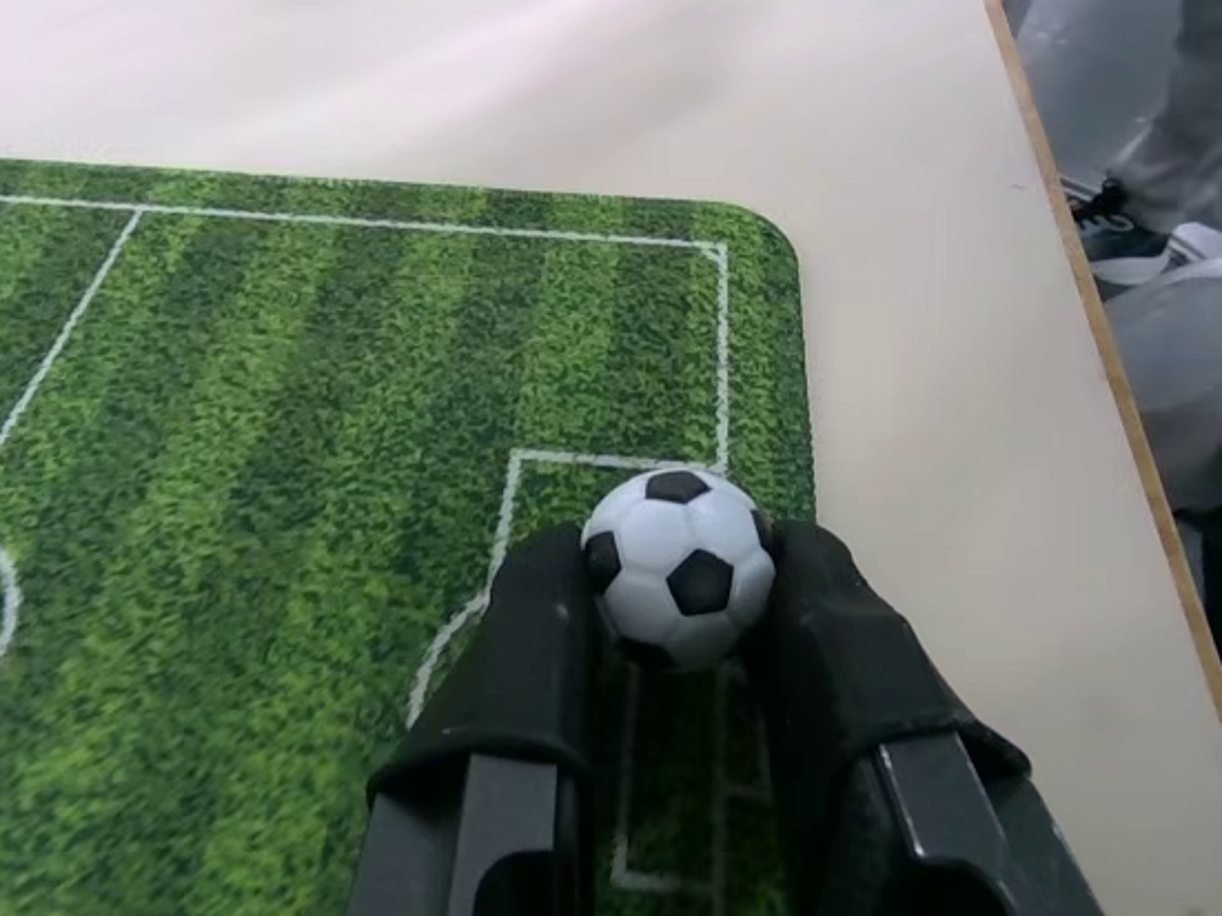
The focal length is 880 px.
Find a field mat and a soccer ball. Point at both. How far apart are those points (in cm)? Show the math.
Field mat: at (233, 555), depth ≈ 11.3 cm
Soccer ball: at (679, 568), depth ≈ 8.4 cm
Offset across the image ≈ 5.5 cm
Depth offset = 11.3 - 8.4 = 2.9 cm
Straight-line distance = √(offset across the image² + depth offset²) = √(5.5² + 2.9²) = 6.2 cm
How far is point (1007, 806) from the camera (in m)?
0.06
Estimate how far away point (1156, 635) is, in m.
0.11
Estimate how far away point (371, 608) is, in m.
0.11
